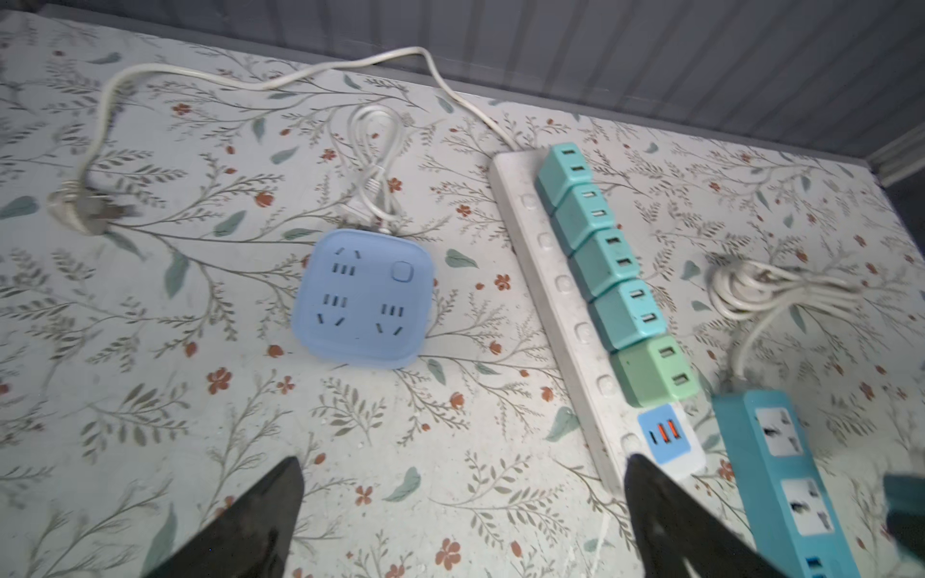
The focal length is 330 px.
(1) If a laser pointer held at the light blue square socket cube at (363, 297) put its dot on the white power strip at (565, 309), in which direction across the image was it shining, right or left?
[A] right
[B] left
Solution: A
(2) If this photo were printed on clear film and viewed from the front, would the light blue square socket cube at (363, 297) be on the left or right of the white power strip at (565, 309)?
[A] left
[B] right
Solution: A
